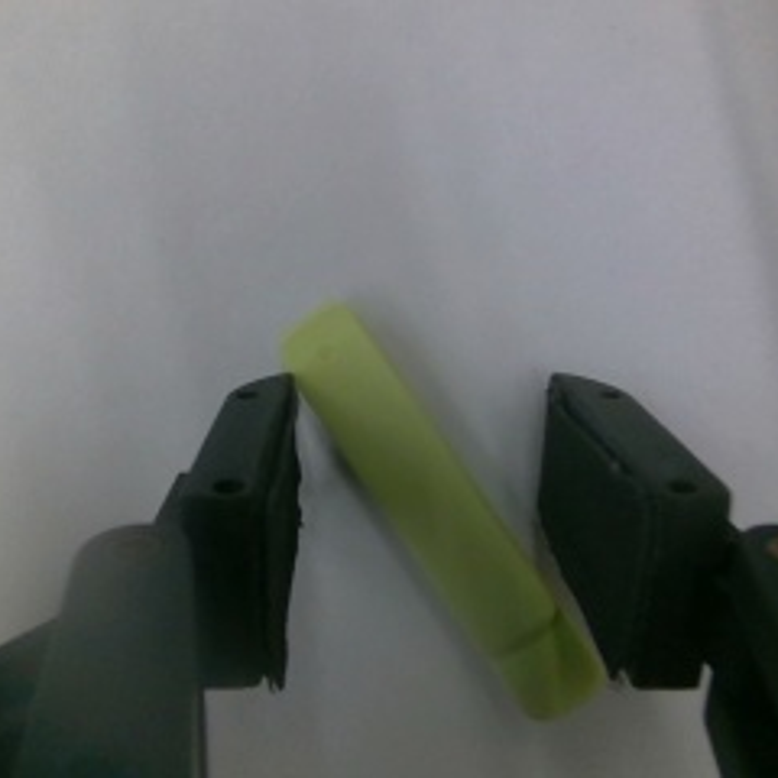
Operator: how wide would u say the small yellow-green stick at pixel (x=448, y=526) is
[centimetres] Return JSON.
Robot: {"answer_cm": 1.3}
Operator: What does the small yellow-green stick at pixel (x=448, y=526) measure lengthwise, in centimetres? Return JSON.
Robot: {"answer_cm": 6.9}
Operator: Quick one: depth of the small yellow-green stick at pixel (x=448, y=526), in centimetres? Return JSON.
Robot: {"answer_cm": 10.3}
